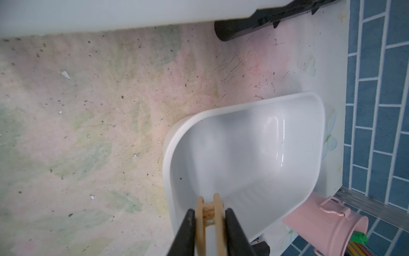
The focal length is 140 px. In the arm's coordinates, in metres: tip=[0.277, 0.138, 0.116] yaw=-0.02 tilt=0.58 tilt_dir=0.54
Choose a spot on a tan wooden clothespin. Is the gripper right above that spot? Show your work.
Tan wooden clothespin: at (200, 212)
Where the gripper would land: (169, 162)
Offset right in the picture ≈ -0.008 m, ignoring height (the point only appears right of the landing spot because of the viewpoint)
Offset up in the picture ≈ 0.009 m, ignoring height (the point only appears below the landing spot because of the viewpoint)
Picture right, in the arm's axes = (cos(yaw), sin(yaw)) = (cos(-0.02), sin(-0.02)) = (1.000, -0.020)
Picture up, in the arm's axes = (-sin(yaw), cos(yaw)) = (0.020, 1.000)
Move = offset right × picture right + offset up × picture up = -0.008 × (1.000, -0.020) + 0.009 × (0.020, 1.000) = (-0.008, 0.009) m
New position = tip + move = (0.277, 0.138) + (-0.008, 0.009) = (0.269, 0.147) m
Distance to move = √((-0.008)² + 0.009²) = 0.012 m
Lined up (within 0.02 m)? 0.012 < 0.02, so yes
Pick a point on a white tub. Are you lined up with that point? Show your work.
White tub: at (243, 155)
Where the gripper would land: (169, 162)
Offset right in the picture ≈ 0.119 m
Offset up in the picture ≈ -0.007 m, ignoring height (the point only appears above the landing spot because of the viewpoint)
Picture right, in the arm's axes = (cos(yaw), sin(yaw)) = (cos(-0.02), sin(-0.02)) = (1.000, -0.020)
Picture up, in the arm's axes = (-sin(yaw), cos(yaw)) = (0.020, 1.000)
Move = offset right × picture right + offset up × picture up = 0.119 × (1.000, -0.020) + (-0.007) × (0.020, 1.000) = (0.119, -0.009) m
New position = tip + move = (0.277, 0.138) + (0.119, -0.009) = (0.396, 0.129) m
Distance to move = √(0.119² + (-0.009)²) = 0.119 m
Lined up (within 0.02 m)? 0.119 ≥ 0.02, so no
